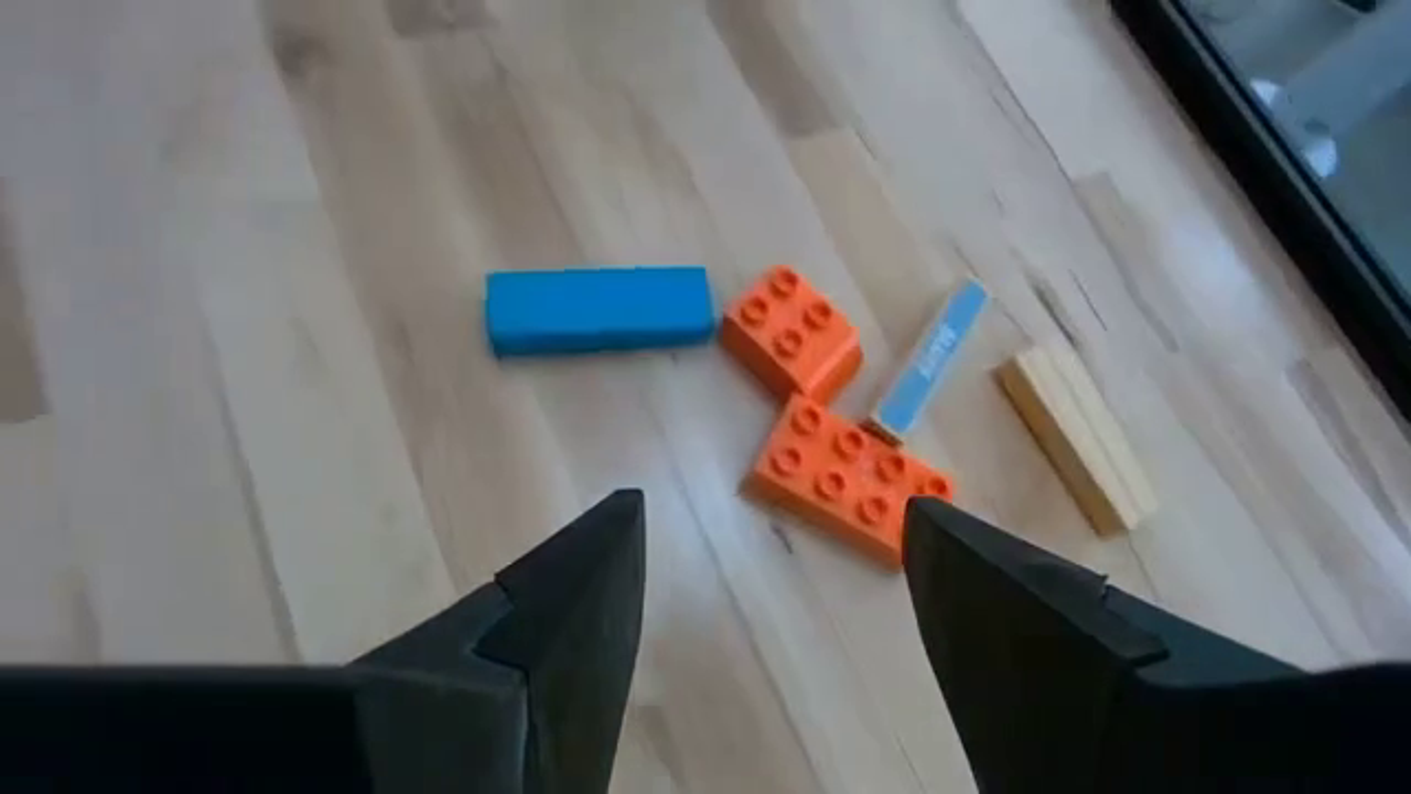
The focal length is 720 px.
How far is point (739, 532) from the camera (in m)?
0.238
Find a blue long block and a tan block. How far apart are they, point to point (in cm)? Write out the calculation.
Blue long block: pixel (600, 309), depth ≈ 23.8 cm
Tan block: pixel (1076, 442), depth ≈ 26.3 cm
Offset across the image ≈ 17.7 cm
Depth offset = 26.3 − 23.8 = 2.5 cm
Total distance = √(offset across the image² + depth offset²) = √(17.7² + 2.5²) = 17.9 cm
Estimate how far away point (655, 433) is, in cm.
24.4
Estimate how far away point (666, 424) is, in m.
0.245
